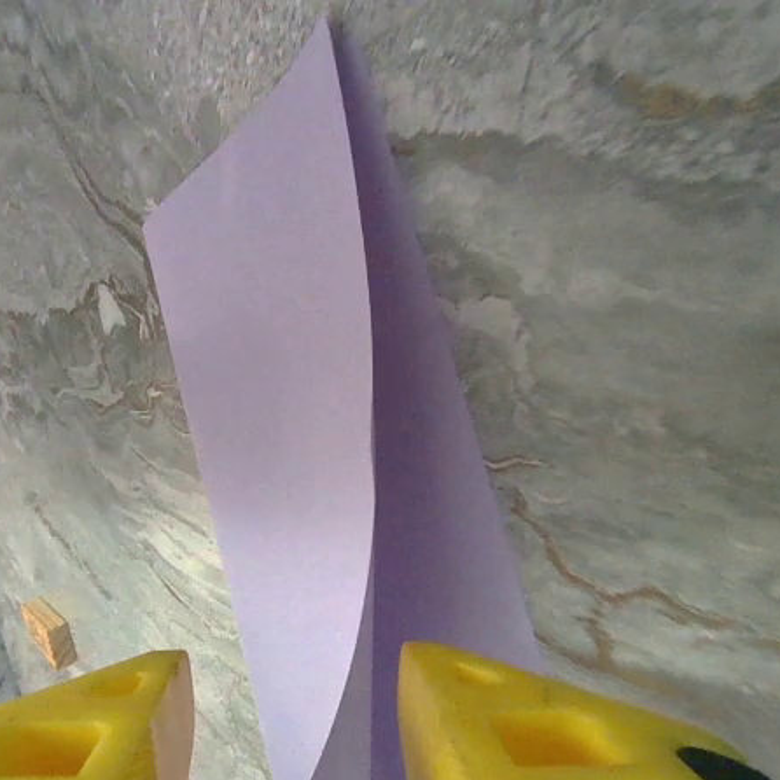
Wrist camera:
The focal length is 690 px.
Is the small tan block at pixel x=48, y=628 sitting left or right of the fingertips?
Left.
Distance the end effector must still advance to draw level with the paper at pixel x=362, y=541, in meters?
0.065 meters.
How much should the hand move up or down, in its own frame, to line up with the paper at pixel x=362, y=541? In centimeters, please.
2.3 centimeters down.
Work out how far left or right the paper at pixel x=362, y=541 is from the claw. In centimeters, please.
1.7 centimeters right.
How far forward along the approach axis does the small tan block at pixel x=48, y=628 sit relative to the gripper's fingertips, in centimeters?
27.0 centimeters.
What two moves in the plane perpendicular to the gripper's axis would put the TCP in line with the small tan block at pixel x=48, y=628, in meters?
0.155 meters left, 0.236 meters down.
